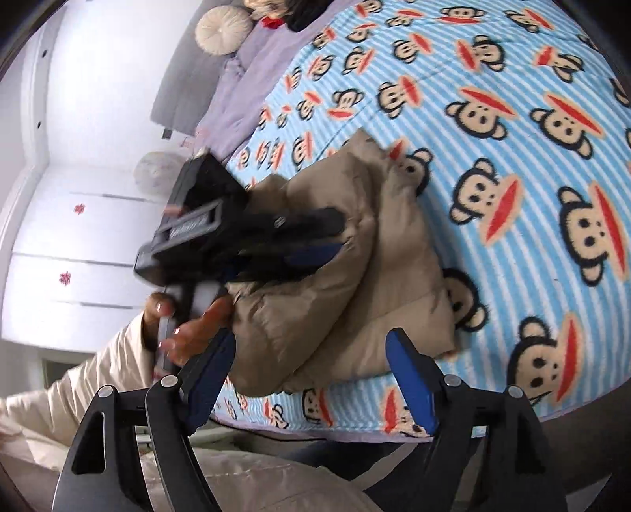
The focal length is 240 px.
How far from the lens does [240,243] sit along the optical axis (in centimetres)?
15.0

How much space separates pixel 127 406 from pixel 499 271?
0.838 feet

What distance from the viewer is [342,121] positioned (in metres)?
0.334

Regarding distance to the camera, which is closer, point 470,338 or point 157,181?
point 470,338

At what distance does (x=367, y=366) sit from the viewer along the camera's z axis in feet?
0.683

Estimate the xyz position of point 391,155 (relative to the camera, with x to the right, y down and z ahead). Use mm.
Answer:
(101, -138, 260)

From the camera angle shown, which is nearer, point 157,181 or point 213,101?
point 213,101

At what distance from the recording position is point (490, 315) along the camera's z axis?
6.38 inches

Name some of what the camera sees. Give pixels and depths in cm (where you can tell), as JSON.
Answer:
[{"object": "white wardrobe", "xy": [79, 196]}, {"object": "purple duvet", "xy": [245, 86], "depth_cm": 78.7}, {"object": "round cushion", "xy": [222, 29]}, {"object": "tan puffer jacket", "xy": [347, 275], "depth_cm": 20.4}, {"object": "monkey-print blanket", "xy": [512, 157]}]

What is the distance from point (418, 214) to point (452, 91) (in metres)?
0.177

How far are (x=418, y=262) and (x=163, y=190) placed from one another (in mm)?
2499

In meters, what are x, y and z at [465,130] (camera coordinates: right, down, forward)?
(0.163, -0.145, 0.184)

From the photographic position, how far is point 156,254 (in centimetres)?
15.1

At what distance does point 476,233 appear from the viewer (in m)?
0.179

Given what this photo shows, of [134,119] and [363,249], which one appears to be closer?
[363,249]

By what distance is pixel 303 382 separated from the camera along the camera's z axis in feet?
0.862

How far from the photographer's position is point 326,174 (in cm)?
22.8

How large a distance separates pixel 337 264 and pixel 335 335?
8.2cm
